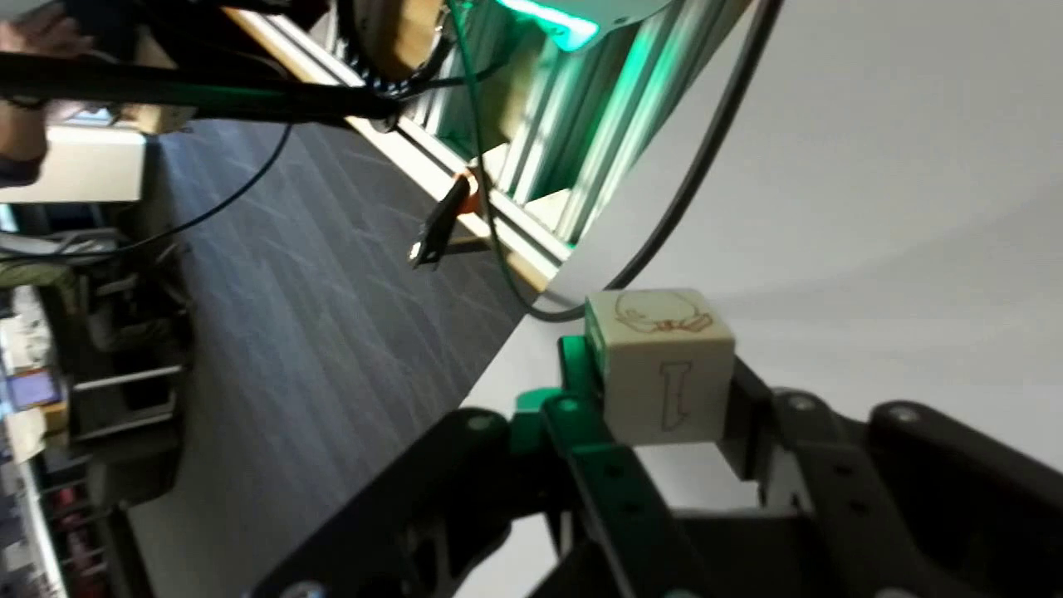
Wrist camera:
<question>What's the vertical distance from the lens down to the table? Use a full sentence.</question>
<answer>The camera is 25.8 cm above the table.</answer>
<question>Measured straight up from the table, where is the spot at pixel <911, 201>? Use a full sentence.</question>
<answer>Relative to the table, the height of the spot at pixel <911, 201> is 0.0 cm.</answer>
